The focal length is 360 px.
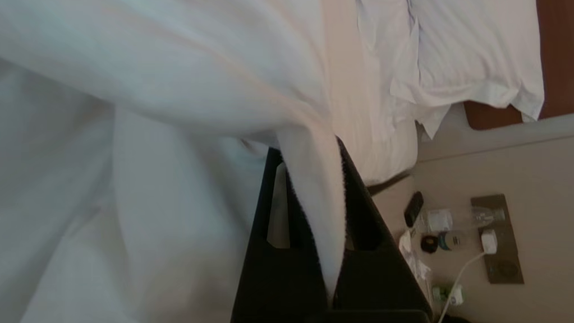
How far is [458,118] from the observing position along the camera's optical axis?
111.5cm

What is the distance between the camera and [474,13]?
2.514 feet

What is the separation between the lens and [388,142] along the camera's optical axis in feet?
2.655

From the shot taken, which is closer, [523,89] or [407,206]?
[523,89]

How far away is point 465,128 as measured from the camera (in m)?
1.106

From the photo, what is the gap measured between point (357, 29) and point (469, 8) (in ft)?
0.823

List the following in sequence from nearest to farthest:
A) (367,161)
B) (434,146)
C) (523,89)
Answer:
(367,161) < (523,89) < (434,146)

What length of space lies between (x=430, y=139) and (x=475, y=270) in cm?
42.5

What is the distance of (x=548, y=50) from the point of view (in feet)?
3.012

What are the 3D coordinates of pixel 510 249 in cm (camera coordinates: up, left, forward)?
(-25.7, -65.1, 107.1)

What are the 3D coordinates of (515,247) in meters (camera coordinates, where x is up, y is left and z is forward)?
(-0.250, -0.661, 1.063)

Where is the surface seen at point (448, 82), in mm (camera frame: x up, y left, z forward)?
(172, -348, 792)

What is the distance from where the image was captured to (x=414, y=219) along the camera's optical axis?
43.34 inches

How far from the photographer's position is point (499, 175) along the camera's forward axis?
106.8cm

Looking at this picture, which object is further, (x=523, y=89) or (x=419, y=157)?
(x=419, y=157)

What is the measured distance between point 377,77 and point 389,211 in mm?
390

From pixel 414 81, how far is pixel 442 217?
0.552 meters

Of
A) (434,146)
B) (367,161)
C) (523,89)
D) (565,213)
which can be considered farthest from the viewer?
(434,146)

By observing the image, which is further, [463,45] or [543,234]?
[543,234]

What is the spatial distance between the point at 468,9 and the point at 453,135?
18.06 inches

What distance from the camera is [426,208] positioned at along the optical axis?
1190 millimetres

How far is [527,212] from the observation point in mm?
1038

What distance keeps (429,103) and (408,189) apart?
41.2 cm
